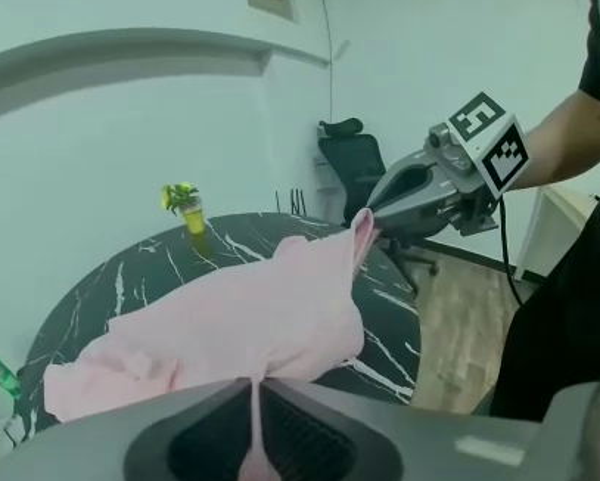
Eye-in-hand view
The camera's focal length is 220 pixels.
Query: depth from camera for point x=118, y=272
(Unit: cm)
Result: 46.4 cm
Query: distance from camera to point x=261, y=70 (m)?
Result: 1.222 m
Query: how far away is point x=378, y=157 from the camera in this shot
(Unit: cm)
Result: 167.4 cm
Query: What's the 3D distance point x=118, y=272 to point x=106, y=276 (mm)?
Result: 37 mm
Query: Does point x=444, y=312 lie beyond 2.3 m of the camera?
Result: no
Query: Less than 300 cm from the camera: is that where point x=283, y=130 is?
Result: yes
